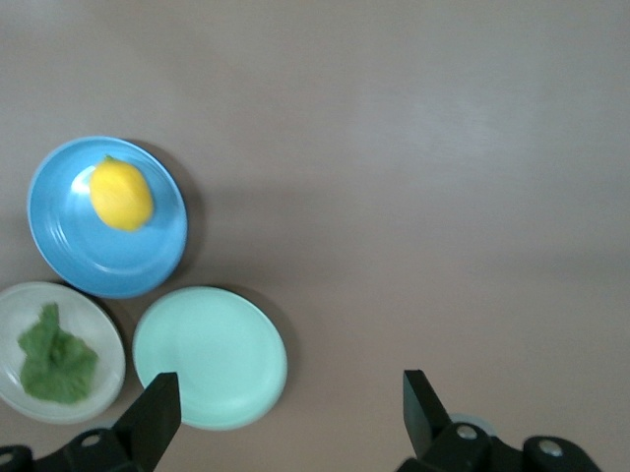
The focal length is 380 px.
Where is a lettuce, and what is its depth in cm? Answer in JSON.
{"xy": [58, 359], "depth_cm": 50.1}
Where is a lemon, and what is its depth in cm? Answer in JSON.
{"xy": [121, 194], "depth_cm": 42.5}
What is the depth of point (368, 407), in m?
0.513
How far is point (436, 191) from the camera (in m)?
0.451
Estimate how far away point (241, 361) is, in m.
0.505
